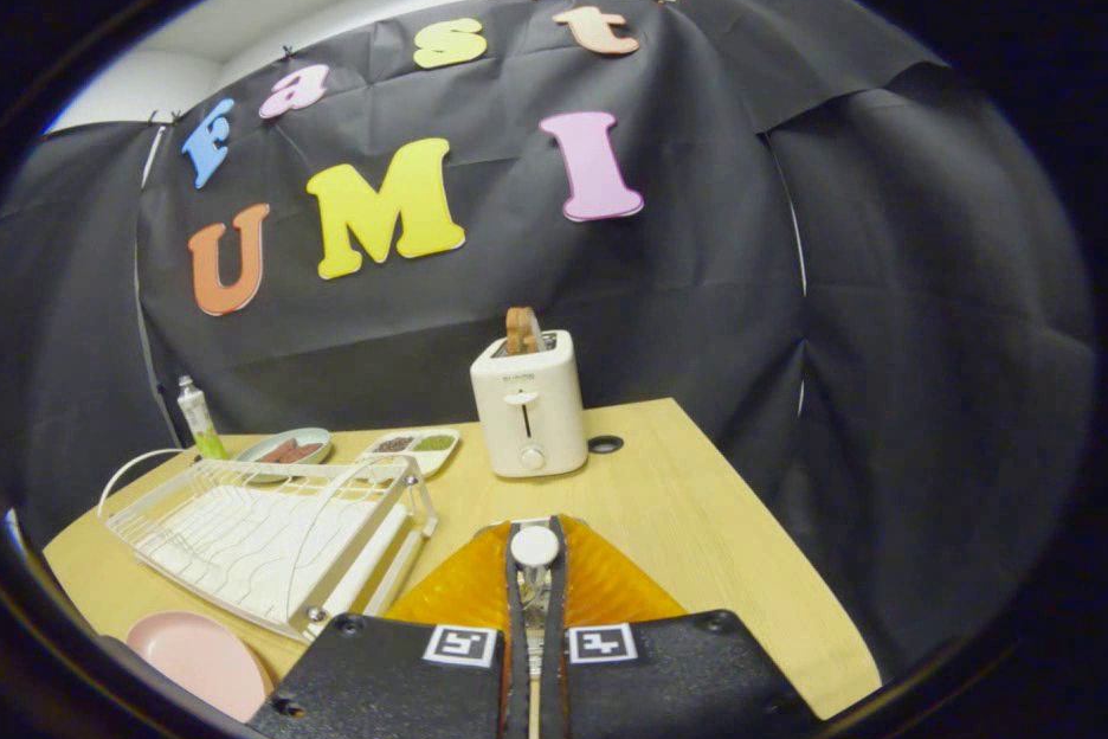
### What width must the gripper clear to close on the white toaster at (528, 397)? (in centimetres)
Approx. 11.8 centimetres

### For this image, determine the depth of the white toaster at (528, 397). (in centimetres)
Approx. 41.3 centimetres

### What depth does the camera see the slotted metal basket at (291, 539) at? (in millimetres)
Approx. 323 millimetres

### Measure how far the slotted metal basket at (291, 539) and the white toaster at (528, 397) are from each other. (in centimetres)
Approx. 33.7 centimetres

